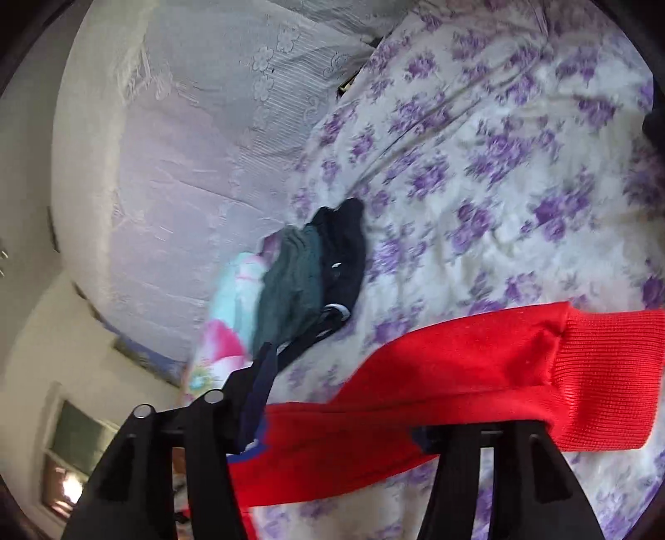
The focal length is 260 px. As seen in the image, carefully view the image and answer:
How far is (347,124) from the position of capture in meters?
0.333

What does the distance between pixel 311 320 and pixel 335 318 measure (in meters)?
0.027

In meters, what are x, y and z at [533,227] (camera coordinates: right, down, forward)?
(0.113, -0.032, 0.110)

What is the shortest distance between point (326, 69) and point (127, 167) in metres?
0.591

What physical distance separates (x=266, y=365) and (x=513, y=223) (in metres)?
0.155

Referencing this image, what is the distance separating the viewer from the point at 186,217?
0.607 m

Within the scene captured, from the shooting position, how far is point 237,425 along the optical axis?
0.066 meters

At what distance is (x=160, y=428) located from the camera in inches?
2.39

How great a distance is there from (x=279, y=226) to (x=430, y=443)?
62.5 centimetres

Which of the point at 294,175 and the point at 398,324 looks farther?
the point at 294,175

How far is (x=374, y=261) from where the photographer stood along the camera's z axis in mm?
261

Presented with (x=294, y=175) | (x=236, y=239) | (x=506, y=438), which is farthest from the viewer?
(x=236, y=239)

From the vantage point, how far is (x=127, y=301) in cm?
82.7

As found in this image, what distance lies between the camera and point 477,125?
6.85 inches

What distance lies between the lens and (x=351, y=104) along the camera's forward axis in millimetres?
321

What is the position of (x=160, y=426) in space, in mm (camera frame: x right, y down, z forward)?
(-58, 48, 61)

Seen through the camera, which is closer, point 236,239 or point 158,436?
point 158,436

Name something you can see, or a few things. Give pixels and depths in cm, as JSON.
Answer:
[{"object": "dark folded clothes", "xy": [316, 265], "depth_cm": 28.9}]
